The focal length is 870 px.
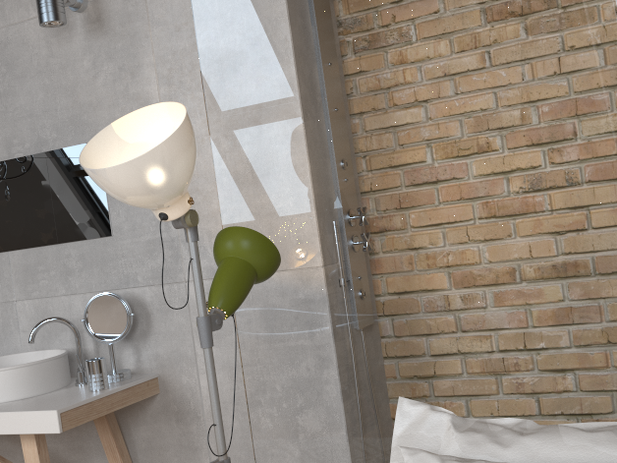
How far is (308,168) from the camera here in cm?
232

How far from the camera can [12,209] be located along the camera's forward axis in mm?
3614

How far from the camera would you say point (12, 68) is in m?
3.57

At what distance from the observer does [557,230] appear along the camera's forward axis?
6.73ft

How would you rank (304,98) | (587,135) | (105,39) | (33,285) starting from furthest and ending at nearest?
(33,285) > (105,39) > (304,98) > (587,135)

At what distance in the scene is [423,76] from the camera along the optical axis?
2.16 meters

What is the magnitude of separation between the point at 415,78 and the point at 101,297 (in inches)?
65.8

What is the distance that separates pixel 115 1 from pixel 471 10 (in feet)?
5.58

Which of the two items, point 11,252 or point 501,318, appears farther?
point 11,252

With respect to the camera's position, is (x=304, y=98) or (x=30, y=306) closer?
(x=304, y=98)

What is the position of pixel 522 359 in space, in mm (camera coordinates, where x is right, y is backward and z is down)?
(514, -2110, 308)

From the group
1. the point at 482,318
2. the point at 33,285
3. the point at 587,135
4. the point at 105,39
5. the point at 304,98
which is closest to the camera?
the point at 587,135

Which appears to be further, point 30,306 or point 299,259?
point 30,306

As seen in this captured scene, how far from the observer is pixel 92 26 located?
3.38m

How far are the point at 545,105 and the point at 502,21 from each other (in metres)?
0.23

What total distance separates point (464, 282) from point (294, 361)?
1.74ft

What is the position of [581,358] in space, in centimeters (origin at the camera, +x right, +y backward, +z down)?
(64, -205, 30)

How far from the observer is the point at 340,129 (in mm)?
2272

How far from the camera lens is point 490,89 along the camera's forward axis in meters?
2.10

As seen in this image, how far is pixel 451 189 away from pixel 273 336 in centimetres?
65

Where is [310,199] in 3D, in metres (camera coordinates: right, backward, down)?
(0.01, -2.32, -0.09)

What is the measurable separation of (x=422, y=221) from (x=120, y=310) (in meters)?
1.52

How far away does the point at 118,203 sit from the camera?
3.38m
